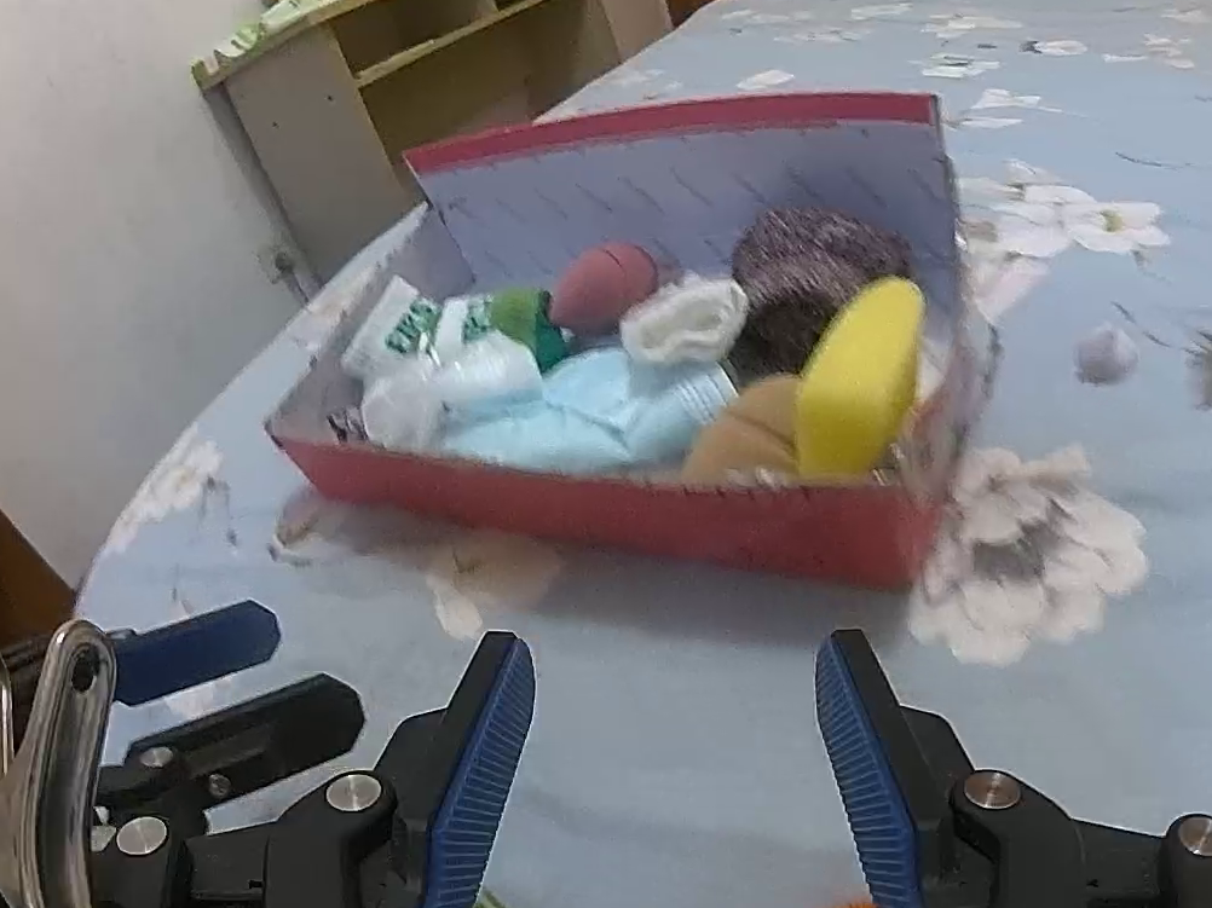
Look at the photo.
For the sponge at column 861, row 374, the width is thirty-two millimetres.
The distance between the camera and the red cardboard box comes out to three hundred twenty-eight millimetres.
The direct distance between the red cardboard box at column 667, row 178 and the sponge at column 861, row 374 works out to one hundred eighty-two millimetres.
